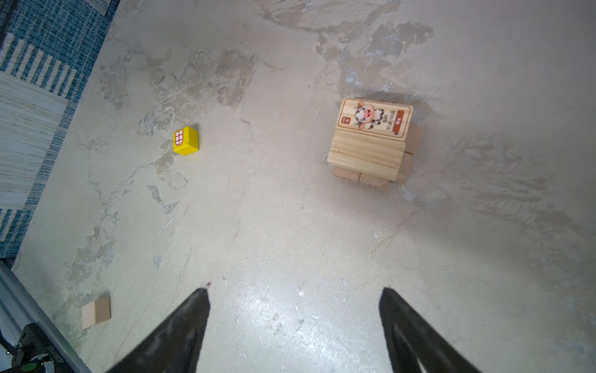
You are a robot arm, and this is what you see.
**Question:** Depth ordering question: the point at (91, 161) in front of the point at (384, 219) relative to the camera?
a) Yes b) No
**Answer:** b

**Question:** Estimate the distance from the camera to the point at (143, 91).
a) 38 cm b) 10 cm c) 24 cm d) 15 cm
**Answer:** a

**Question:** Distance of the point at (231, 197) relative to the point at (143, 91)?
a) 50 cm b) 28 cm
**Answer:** b

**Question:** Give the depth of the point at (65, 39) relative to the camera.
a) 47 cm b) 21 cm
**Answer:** a

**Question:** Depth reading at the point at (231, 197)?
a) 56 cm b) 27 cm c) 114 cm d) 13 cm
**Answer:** b

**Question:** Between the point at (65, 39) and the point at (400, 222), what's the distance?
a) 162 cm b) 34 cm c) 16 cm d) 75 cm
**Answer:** d

